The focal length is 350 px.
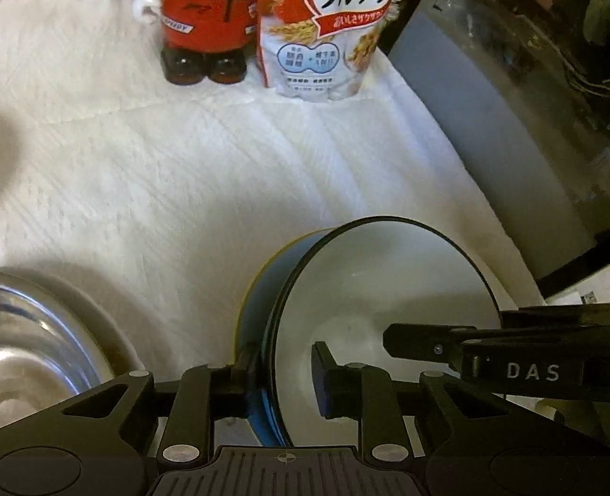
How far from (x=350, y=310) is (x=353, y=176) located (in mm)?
162

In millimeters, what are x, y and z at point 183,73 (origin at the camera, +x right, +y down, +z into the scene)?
(-117, -174, 311)

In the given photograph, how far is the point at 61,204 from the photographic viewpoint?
223mm

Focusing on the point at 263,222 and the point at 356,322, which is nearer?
the point at 356,322

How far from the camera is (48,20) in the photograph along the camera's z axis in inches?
9.08

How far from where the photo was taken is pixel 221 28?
263 mm

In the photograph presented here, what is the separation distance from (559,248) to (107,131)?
1.327ft

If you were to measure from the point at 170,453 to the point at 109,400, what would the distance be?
0.030 metres

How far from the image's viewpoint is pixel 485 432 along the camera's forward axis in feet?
0.203

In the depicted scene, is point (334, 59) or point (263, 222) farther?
point (334, 59)

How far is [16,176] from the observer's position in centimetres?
21.6

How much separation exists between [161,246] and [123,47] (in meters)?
0.233

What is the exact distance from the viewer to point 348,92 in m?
0.369

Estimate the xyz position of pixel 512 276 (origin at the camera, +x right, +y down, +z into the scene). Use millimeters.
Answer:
(192, 24, 291)

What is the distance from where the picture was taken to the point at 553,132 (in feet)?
0.816

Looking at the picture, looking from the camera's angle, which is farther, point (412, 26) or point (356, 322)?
point (412, 26)

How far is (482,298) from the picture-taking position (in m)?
0.181
